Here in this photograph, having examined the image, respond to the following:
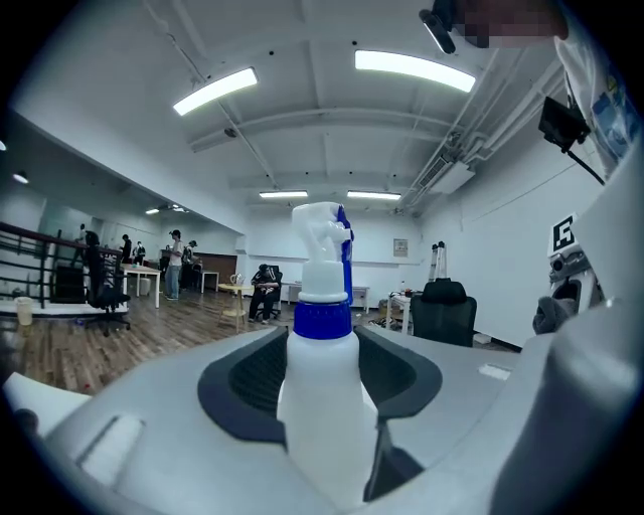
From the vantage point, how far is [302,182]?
3.628 meters

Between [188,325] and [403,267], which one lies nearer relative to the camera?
[188,325]

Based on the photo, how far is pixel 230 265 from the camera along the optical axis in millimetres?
4894

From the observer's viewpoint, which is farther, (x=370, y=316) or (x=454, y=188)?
(x=370, y=316)

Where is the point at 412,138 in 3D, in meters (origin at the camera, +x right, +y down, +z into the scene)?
(1.630, -2.084, 2.077)

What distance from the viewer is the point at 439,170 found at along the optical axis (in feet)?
6.689

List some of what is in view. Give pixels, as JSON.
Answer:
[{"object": "white spray bottle", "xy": [320, 393]}]

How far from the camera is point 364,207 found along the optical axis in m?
4.341

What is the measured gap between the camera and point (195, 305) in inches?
112.23

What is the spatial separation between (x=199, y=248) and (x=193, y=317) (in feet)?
12.968

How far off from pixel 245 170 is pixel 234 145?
0.824 m

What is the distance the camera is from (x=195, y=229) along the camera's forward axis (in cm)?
511.3

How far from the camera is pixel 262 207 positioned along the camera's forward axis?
4.776 meters

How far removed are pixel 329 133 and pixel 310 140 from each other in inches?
16.05

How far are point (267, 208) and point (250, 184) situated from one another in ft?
3.995

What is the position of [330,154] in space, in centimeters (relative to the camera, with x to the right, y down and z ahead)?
(19.9, -206.7, 279.5)

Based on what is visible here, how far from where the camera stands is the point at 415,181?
102.29 inches
